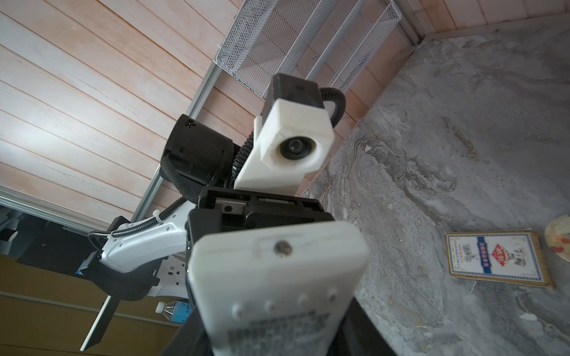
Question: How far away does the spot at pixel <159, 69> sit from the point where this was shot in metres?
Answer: 0.526 metres.

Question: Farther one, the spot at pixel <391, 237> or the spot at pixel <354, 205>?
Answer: The spot at pixel <354, 205>.

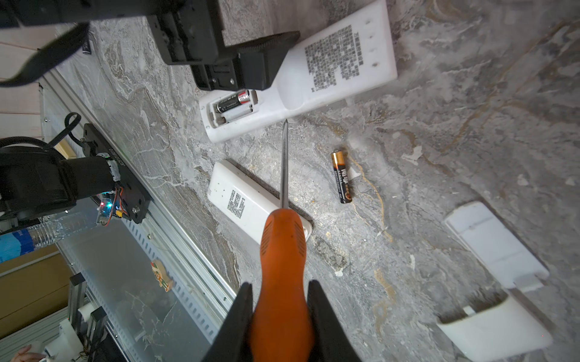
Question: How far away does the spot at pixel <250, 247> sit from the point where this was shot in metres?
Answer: 0.253 metres.

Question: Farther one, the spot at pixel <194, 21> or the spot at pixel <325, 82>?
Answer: The spot at pixel <325, 82>.

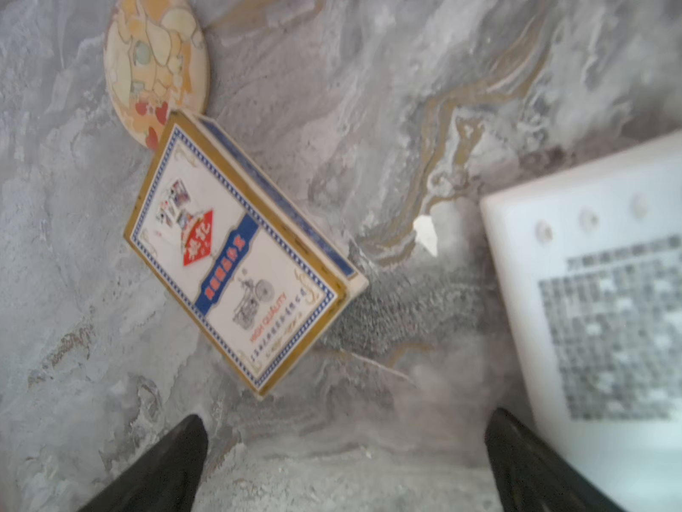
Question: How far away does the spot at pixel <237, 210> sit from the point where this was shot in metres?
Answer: 0.100 metres.

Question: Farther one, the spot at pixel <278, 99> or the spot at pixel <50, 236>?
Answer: The spot at pixel <50, 236>.

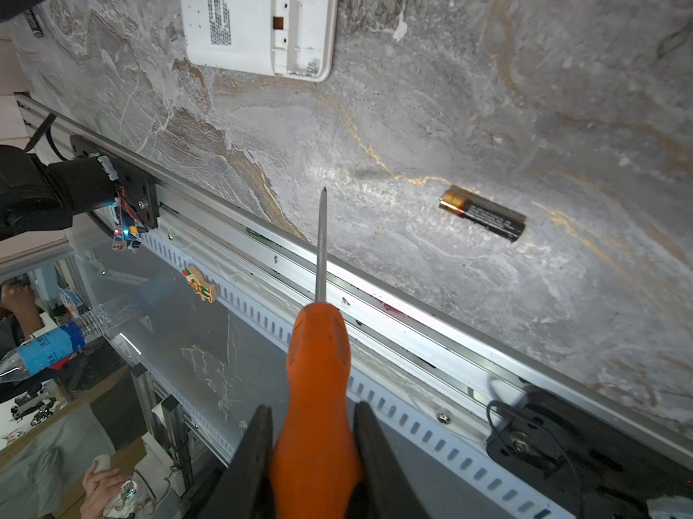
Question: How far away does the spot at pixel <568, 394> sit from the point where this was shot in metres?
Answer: 0.198 metres.

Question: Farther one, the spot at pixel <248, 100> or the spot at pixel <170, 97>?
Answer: The spot at pixel <170, 97>.

